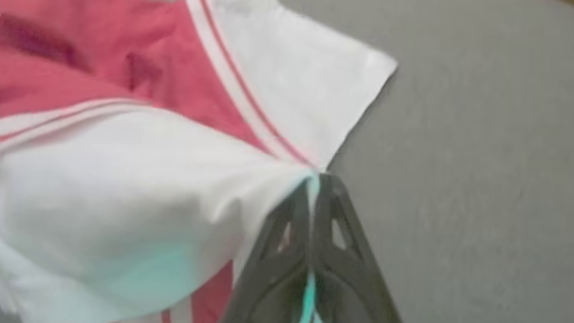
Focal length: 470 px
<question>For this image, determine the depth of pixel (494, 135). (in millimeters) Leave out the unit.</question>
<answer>336</answer>
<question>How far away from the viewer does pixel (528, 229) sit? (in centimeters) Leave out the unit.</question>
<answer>30.0</answer>
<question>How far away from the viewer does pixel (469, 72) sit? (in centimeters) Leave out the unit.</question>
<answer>36.9</answer>
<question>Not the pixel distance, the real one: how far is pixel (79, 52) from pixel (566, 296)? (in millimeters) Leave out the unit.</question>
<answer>333</answer>
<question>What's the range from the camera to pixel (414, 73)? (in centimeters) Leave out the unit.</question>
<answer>35.6</answer>
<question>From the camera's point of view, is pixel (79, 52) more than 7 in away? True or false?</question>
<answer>true</answer>
